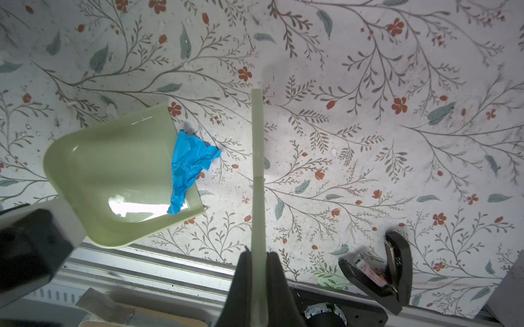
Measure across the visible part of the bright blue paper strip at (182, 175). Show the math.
Real span ≈ 8.1 cm
Opposite edges: (170, 200), (201, 140)
Apparent span = √((201 - 170)² + (200 - 140)²) = 68 px
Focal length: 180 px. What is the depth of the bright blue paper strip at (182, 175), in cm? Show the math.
Depth = focal length × real span / apparent span = 180 × 8.1 / 68 = 21.4 cm
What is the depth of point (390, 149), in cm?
22.4
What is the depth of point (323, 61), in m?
0.199
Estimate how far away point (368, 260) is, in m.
0.267
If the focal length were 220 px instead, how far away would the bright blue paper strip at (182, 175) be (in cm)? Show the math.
Depth = focal length × real span / apparent span = 220 × 8.1 / 68 = 26.2 cm
